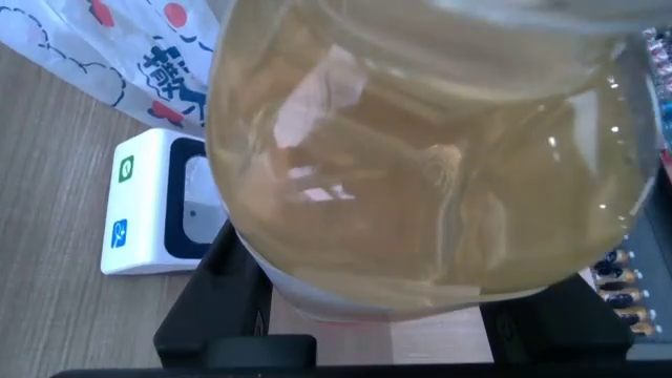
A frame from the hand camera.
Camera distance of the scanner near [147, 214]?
207 mm

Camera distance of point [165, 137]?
227 mm

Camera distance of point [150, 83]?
252 mm

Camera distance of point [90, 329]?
211 mm

